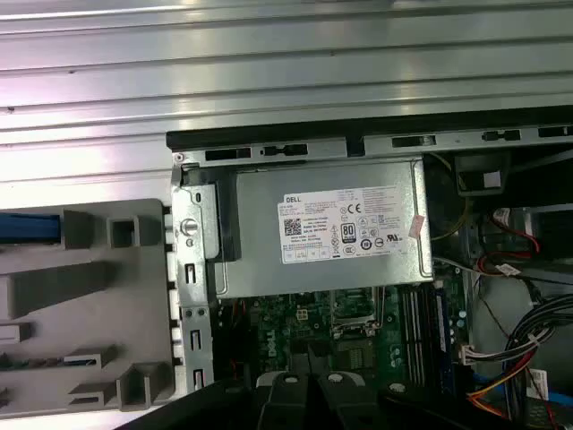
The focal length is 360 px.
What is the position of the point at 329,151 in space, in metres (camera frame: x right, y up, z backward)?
(0.027, 0.040, -0.214)

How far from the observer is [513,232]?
11.94 inches

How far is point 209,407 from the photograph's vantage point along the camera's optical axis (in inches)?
3.75

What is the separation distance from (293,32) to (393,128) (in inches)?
9.37

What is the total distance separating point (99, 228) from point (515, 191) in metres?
0.397

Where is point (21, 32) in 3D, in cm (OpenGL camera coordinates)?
(-28.6, 20.3, -38.3)

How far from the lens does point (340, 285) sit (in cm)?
22.0

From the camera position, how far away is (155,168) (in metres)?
0.379

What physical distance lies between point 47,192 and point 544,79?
559 millimetres

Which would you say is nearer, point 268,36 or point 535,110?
point 535,110

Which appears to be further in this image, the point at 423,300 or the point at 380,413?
the point at 423,300

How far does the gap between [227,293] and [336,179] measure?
0.097 m

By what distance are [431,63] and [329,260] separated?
0.966ft

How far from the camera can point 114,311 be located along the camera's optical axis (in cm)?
36.4

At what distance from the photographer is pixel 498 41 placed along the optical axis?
1.291 feet

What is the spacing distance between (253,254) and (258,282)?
0.057 ft

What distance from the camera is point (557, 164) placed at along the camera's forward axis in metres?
0.256

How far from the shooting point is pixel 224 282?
0.217 m

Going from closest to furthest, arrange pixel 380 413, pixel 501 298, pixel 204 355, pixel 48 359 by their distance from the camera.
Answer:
pixel 380 413, pixel 204 355, pixel 48 359, pixel 501 298

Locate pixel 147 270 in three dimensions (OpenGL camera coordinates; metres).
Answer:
(-0.142, -0.053, -0.368)

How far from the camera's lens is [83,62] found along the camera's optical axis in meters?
0.383

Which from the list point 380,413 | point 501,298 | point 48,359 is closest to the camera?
point 380,413
